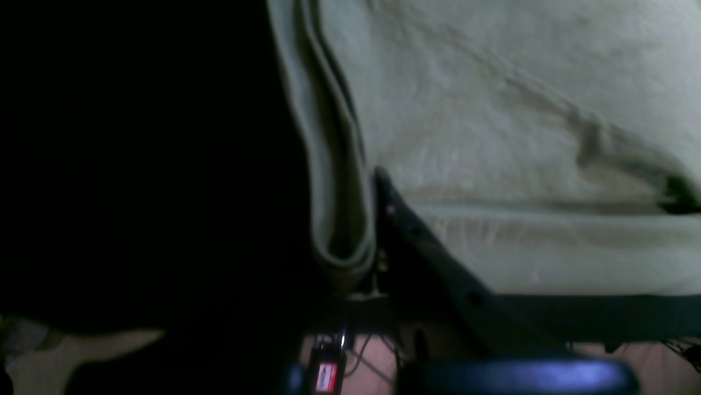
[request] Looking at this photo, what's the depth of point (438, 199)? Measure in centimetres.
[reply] 14.9 centimetres.
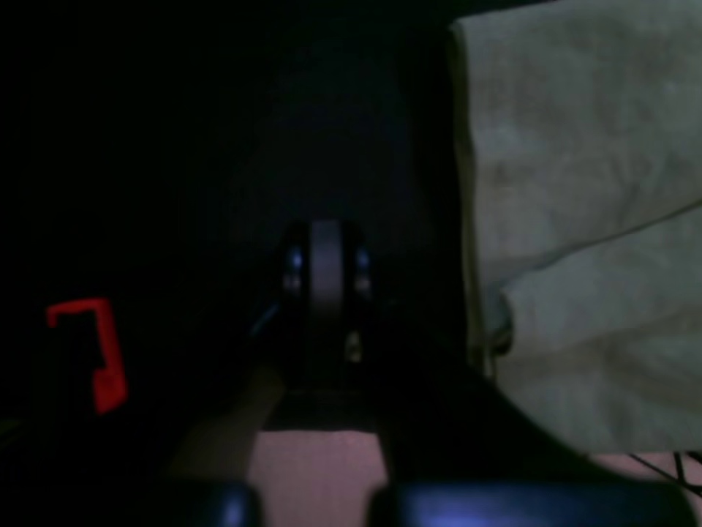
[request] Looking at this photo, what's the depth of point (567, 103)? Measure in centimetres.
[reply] 15.6 centimetres.
